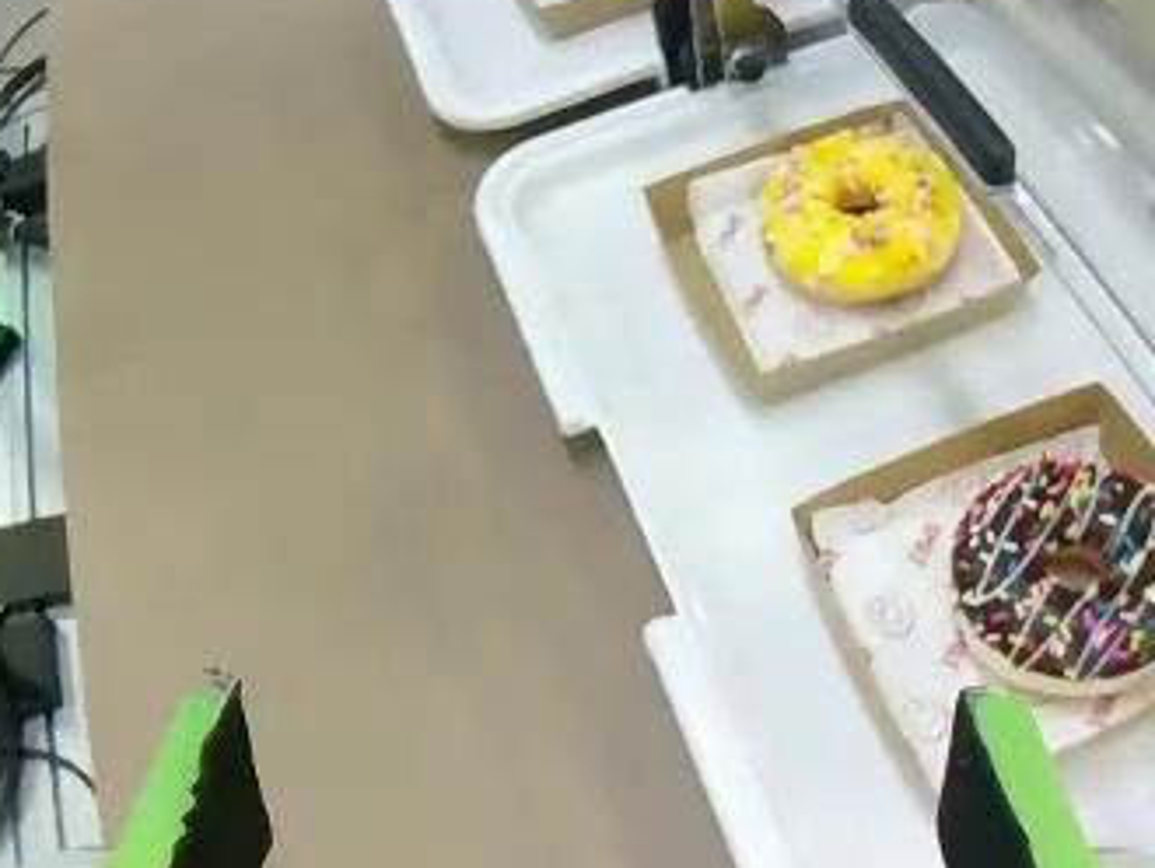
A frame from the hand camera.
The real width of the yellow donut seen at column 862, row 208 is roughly 9.2 centimetres.
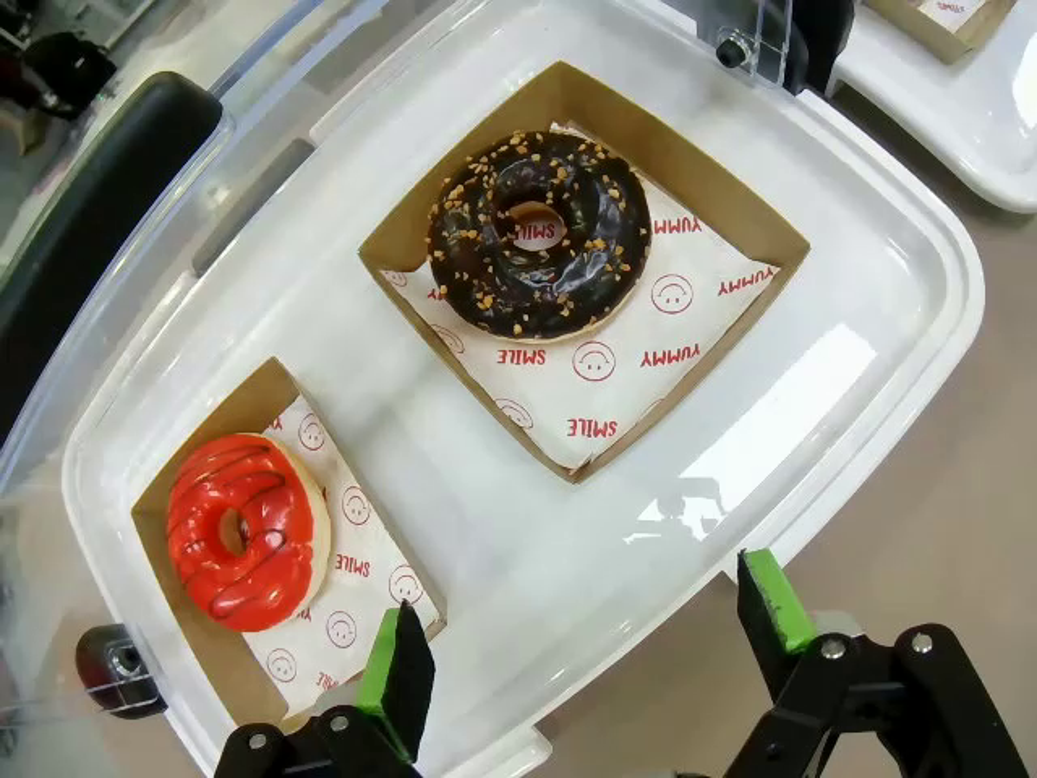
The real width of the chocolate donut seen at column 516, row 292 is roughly 9.0 centimetres.
